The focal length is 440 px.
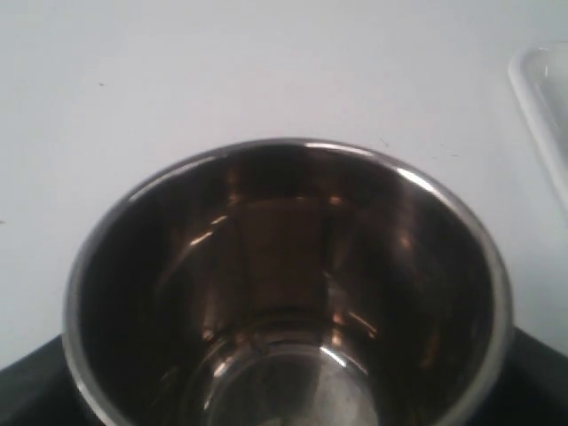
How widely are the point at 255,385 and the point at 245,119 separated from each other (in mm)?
125

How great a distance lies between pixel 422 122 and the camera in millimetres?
209

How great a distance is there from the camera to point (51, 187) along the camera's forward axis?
0.180 m

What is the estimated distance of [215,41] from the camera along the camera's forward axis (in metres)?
0.258

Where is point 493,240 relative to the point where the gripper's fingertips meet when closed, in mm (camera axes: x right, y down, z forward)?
(77, -14, 44)

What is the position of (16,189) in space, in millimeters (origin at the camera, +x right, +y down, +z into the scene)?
(-108, -2, 179)

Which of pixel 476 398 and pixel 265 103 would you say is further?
pixel 265 103

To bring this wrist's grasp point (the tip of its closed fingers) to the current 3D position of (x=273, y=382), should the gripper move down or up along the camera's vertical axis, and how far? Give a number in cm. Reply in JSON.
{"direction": "down", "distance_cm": 2.1}

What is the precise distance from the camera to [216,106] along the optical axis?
216mm

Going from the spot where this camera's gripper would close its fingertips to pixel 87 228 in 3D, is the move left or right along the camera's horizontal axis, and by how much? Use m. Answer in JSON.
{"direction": "left", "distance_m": 0.075}

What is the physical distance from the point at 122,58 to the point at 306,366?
19.7 cm

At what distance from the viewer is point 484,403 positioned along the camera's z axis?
0.065 metres

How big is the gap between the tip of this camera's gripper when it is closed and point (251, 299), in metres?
0.012

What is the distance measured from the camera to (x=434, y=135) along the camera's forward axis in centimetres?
20.3

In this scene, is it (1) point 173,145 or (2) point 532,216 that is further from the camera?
(1) point 173,145

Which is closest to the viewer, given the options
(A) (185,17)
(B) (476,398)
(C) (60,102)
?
(B) (476,398)

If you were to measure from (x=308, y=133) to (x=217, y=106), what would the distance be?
4.9 cm

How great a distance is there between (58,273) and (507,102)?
21.4 cm

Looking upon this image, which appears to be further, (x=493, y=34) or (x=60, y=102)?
(x=493, y=34)

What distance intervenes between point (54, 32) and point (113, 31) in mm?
35

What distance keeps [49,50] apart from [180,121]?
0.104 meters

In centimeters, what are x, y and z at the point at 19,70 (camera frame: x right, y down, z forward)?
(-14.1, -6.6, 23.6)

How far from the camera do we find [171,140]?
7.86 inches

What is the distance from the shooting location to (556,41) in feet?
0.846

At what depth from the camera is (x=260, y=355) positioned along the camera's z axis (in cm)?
12.8

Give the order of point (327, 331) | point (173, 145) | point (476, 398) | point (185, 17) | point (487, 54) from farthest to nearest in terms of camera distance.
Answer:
point (185, 17), point (487, 54), point (173, 145), point (327, 331), point (476, 398)

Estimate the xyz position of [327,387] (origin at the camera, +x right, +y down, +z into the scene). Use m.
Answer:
(0.013, 0.055, 0.124)
